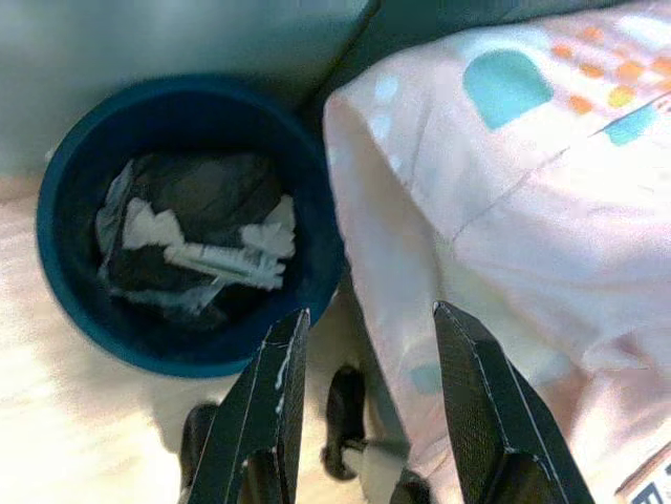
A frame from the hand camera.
### Is the spot at (454, 395) located more distant from the camera compared to the spot at (424, 208)?
No.

### Which one is more in the foreground, the spot at (259, 291) or the bin at (63, 179)?
The bin at (63, 179).

### What is the distance between the camera and the spot at (298, 131)?
45.2cm.

### Report the depth value at the spot at (368, 427).
73.1cm.

### Along the viewing direction, how far away is the spot at (181, 236)?
47.5cm.

